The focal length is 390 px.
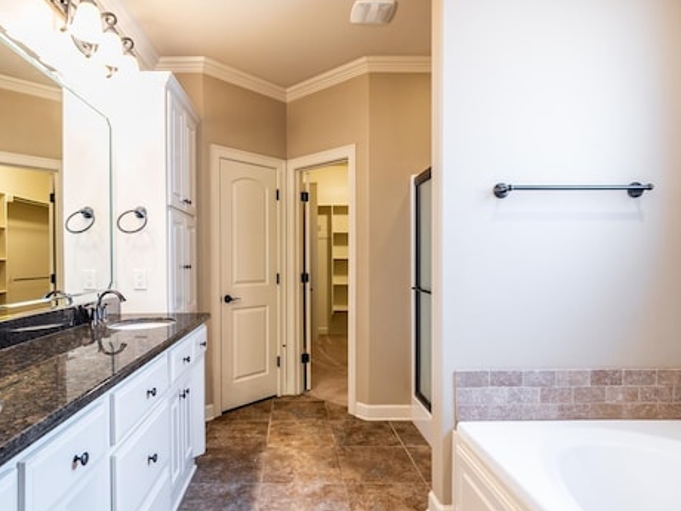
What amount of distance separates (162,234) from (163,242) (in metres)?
0.04

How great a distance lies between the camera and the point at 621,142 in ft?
5.97

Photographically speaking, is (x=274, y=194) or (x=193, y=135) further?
(x=274, y=194)

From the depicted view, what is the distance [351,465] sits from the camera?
86.9 inches

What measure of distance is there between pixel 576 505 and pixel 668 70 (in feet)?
5.78

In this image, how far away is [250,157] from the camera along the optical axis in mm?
3062

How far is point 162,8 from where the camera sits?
220 cm

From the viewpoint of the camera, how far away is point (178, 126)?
7.62 feet

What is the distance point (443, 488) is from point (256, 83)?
2.95m

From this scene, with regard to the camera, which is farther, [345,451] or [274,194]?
[274,194]

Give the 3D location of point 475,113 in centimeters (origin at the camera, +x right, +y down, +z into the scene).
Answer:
(56, -60, 175)

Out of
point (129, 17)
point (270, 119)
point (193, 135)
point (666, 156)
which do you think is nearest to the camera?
point (666, 156)

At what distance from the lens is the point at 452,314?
173 cm

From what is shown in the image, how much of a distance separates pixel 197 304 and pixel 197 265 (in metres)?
0.28

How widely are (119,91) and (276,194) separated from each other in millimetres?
1420

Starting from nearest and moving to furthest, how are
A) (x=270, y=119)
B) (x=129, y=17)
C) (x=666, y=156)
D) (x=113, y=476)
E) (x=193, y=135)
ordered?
(x=113, y=476)
(x=666, y=156)
(x=129, y=17)
(x=193, y=135)
(x=270, y=119)

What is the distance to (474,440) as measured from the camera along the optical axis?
60.8 inches

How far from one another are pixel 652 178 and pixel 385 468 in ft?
6.17

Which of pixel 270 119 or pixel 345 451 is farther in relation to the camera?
pixel 270 119

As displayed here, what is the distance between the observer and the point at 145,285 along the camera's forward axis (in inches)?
82.7

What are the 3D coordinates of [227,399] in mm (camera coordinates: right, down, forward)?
(-875, 1098, 2865)

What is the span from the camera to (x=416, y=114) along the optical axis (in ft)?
9.72

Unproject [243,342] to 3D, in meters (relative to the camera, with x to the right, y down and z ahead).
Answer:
(-0.78, 0.69, 3.00)
